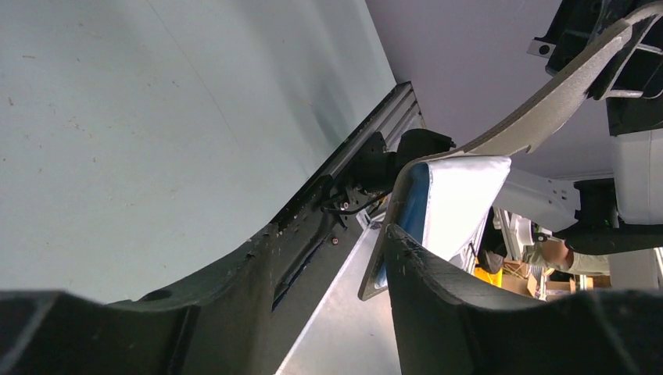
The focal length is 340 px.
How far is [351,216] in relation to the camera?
0.534 meters

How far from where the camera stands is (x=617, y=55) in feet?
0.471

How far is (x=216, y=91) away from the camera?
1.215ft

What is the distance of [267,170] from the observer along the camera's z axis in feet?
1.371

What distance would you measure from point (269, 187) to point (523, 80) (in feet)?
1.778

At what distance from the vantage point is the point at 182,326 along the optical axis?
0.174 feet

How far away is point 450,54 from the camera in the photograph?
2.230 feet

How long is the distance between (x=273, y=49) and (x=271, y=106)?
0.260 ft

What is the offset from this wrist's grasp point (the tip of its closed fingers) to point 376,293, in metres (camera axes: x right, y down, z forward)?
(0.023, 0.034, 0.019)

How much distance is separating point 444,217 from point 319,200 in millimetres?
334

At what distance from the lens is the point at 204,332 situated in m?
0.062

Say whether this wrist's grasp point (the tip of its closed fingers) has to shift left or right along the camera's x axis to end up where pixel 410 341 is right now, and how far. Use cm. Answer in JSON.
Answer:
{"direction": "right", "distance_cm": 2.3}

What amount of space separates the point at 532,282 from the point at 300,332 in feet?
12.086

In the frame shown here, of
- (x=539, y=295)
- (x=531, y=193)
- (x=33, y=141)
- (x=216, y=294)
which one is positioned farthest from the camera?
(x=539, y=295)

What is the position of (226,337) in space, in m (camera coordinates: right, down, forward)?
(-0.024, 0.033, 0.074)

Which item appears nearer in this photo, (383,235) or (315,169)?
(383,235)

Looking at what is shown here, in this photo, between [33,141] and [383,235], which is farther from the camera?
[33,141]

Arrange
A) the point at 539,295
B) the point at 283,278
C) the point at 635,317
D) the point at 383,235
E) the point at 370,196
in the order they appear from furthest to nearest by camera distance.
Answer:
the point at 539,295 → the point at 370,196 → the point at 283,278 → the point at 383,235 → the point at 635,317

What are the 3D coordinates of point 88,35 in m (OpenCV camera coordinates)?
(-0.206, -0.128, 0.279)

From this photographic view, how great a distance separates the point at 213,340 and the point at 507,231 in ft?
4.744

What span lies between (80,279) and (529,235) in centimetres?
144.5

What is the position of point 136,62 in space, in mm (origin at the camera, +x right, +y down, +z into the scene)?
(-182, -115, 306)

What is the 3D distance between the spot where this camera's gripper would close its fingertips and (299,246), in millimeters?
304

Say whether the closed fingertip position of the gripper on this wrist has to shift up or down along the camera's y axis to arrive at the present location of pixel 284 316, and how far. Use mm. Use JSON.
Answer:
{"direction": "down", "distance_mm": 140}

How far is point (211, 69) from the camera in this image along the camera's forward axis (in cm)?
36.8

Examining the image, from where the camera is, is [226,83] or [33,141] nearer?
[33,141]

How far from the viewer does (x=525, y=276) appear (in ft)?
11.255
